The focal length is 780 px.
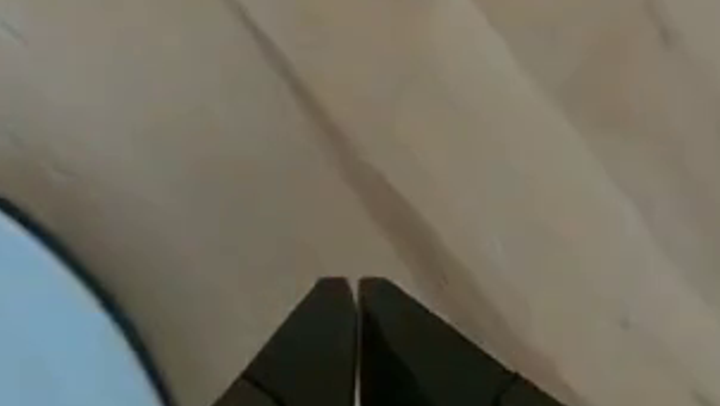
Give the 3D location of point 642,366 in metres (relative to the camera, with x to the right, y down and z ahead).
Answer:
(0.070, 0.041, 0.202)

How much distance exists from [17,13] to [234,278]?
0.083 metres

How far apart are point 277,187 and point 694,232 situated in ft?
0.348

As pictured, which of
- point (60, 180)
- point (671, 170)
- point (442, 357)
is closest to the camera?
point (442, 357)

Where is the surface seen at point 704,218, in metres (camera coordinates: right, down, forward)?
(0.086, 0.004, 0.204)

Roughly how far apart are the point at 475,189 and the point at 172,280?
3.06 inches

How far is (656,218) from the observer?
7.95 inches

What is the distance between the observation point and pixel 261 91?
18.8 centimetres

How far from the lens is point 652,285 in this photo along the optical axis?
202 mm

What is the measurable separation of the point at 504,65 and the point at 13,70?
121mm

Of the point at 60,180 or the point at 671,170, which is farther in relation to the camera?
the point at 671,170

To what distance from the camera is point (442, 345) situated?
0.276 feet

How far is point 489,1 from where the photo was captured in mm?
195

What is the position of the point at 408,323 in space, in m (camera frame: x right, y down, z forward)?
(0.005, 0.014, 0.090)

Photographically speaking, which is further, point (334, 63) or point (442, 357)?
point (334, 63)

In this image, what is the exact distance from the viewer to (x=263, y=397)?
7.0cm

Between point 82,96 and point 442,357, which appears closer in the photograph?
point 442,357

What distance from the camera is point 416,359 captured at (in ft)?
0.263

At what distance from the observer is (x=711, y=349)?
204mm

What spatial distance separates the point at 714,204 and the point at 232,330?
0.125m

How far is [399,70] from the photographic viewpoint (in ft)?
0.631

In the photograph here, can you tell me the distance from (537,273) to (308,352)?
128 millimetres

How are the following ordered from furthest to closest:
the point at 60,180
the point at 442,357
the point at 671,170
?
the point at 671,170, the point at 60,180, the point at 442,357
